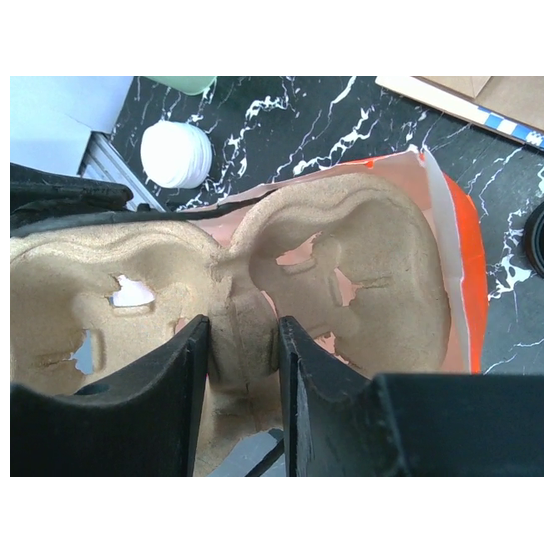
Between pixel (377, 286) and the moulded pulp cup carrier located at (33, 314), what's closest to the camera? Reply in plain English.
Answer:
The moulded pulp cup carrier located at (33, 314), by the look of it.
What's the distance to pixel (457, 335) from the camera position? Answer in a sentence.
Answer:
It's 16.1 cm away.
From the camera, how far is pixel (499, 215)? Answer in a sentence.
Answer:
That's 35.4 cm.
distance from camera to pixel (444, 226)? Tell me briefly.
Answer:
15.4 cm or so.
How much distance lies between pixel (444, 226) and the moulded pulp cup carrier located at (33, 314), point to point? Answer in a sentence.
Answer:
I get 17.3 cm.
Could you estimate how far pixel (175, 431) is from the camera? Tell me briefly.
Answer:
Roughly 8.7 cm from the viewpoint.
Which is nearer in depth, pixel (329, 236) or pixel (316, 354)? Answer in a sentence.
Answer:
Pixel (316, 354) is closest.
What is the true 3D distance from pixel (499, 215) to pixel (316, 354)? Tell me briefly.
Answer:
~33.6 cm
